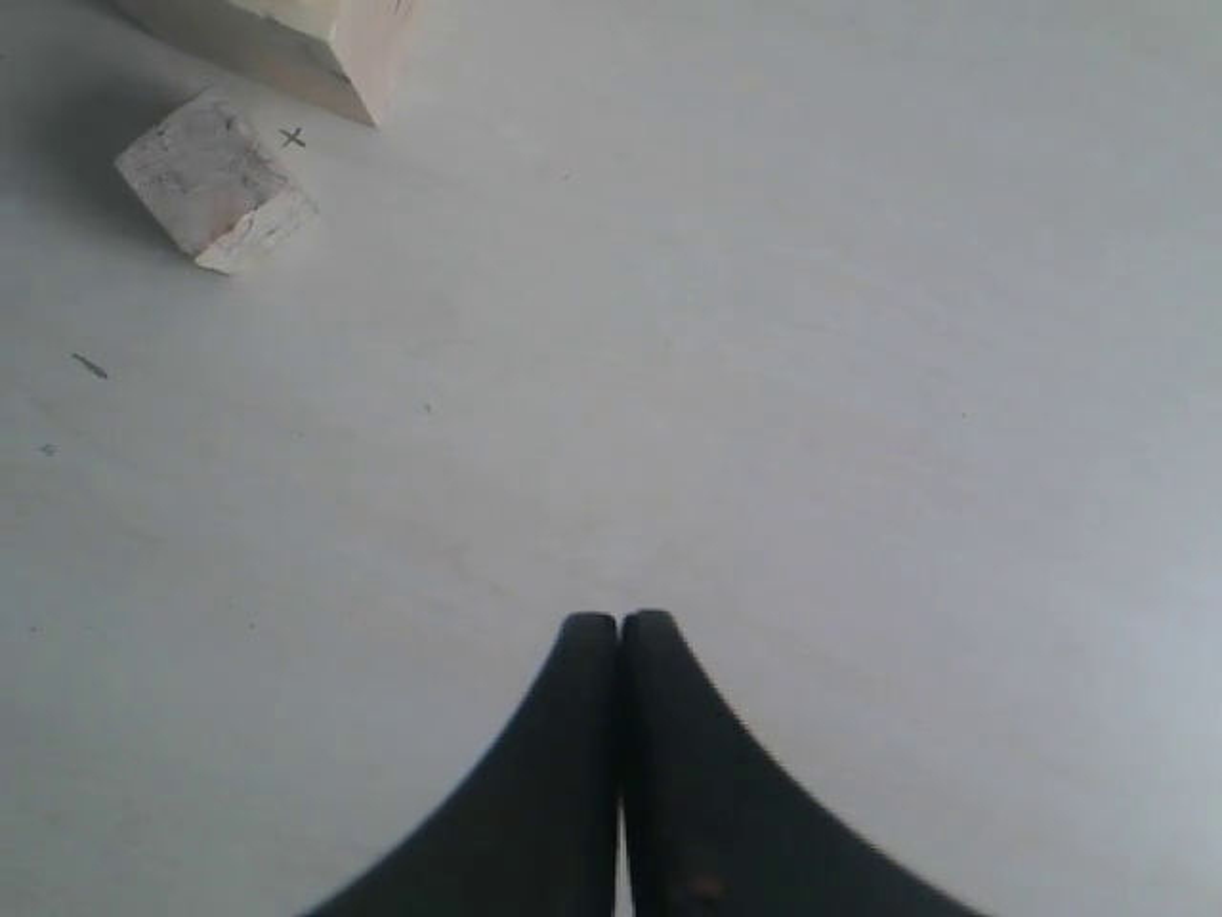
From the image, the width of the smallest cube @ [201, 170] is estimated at 40mm.
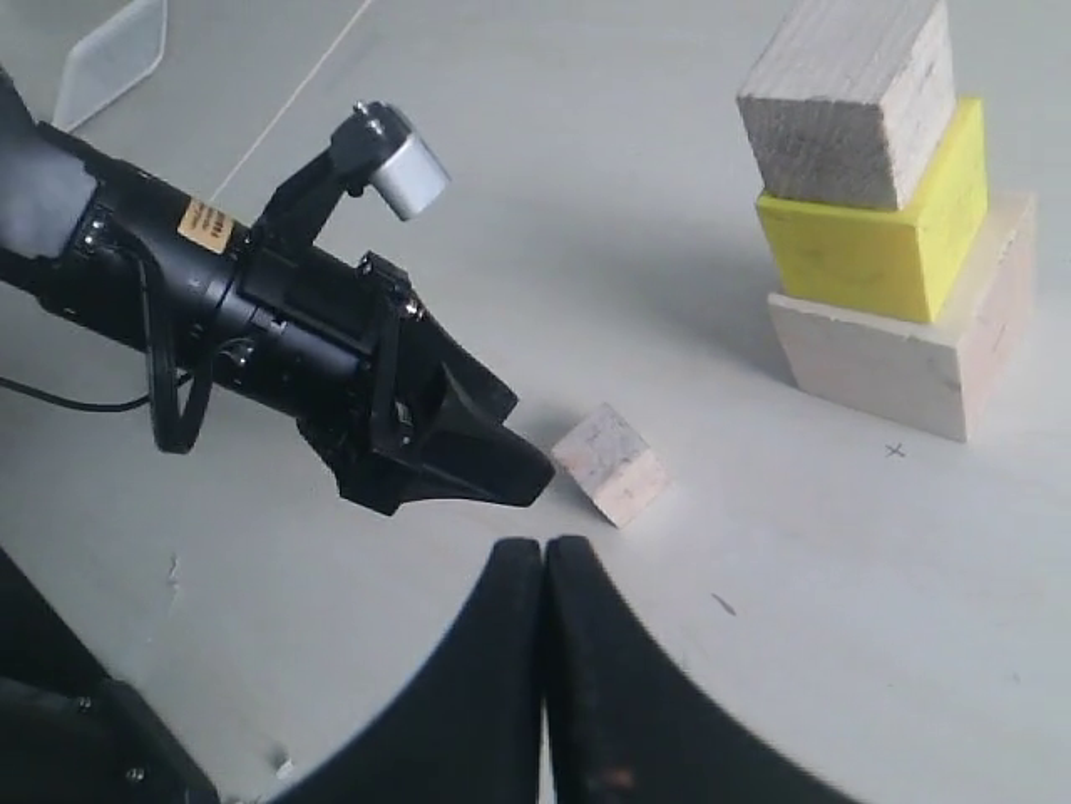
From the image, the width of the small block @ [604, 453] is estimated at 53mm.
